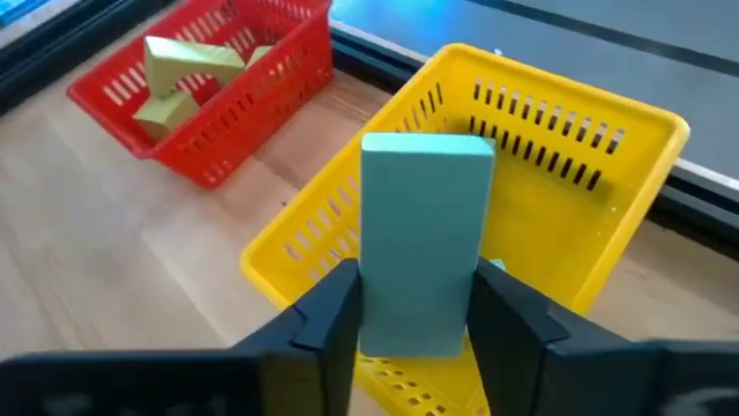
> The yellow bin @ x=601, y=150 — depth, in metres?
Around 0.171 m.
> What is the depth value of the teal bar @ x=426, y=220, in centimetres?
Around 8.7 cm.
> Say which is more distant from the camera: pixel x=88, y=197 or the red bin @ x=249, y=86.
Pixel x=88, y=197.
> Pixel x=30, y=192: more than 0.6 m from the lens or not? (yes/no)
No.
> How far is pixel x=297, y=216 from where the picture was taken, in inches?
Around 6.3 in.
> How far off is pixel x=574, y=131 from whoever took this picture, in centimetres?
Around 17.4 cm.
